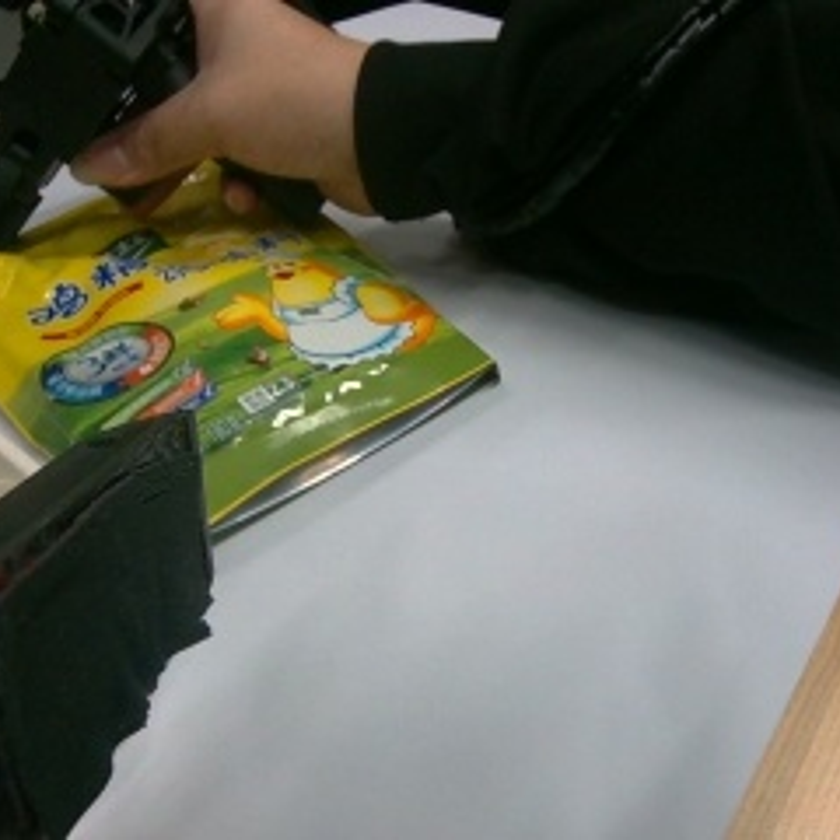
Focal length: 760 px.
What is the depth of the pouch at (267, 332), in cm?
25.6
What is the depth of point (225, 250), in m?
0.301
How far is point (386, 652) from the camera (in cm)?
19.4
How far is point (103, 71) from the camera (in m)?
0.256
